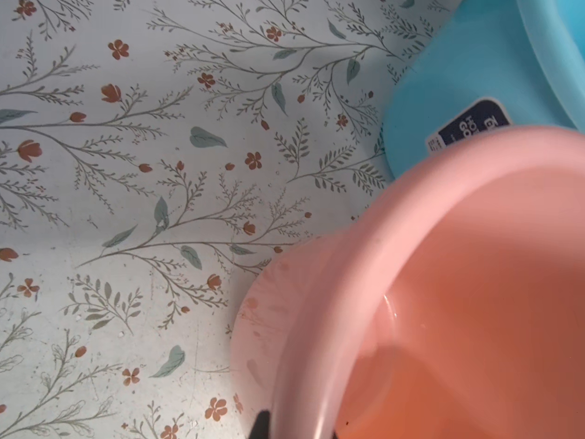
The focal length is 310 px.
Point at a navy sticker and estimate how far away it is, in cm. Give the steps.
Location: (484, 115)
Opposite edges: (432, 134), (504, 108)
Span in pixels = √((504 - 432)² + (134 - 108)²) = 77 px
True span ≈ 5.4 cm
Distance = focal length · true span / span in pixels = 310 · 5.4 / 77 = 21.7 cm
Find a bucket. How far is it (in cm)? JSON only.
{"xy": [533, 36], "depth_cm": 16.0}
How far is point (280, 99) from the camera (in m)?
0.309
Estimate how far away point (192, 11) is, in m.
0.295
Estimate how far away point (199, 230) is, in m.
0.265
